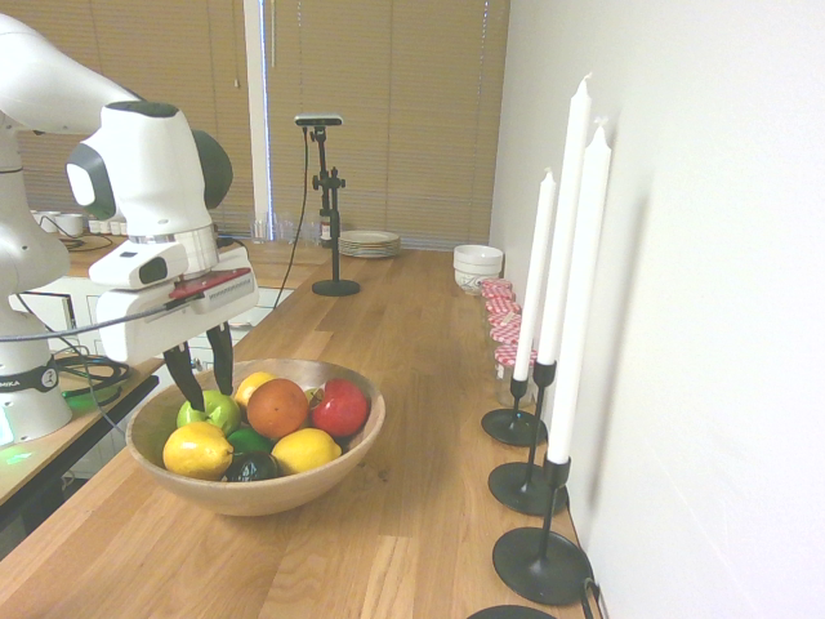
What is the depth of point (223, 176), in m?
0.64
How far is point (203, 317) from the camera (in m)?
0.60
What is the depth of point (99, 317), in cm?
50.8
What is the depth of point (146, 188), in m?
0.51
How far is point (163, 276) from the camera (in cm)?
52.4
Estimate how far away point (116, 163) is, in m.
0.50
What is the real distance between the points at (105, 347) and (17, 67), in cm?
39.6
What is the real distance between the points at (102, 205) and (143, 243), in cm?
6.8
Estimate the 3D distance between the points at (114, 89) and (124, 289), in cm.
34.0
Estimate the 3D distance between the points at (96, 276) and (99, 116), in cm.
30.8
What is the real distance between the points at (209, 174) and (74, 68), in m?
0.24
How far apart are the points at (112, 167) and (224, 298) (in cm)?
18.6
